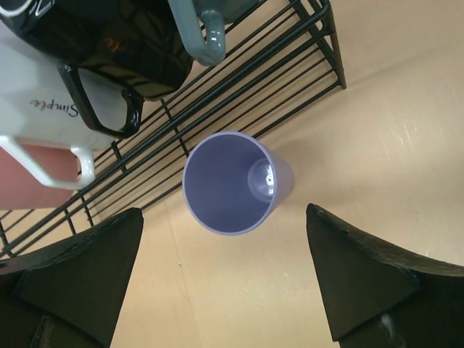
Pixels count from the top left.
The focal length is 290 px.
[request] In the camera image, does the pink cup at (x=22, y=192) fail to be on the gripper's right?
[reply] yes
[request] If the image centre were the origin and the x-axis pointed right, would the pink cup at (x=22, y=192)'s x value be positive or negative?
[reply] negative
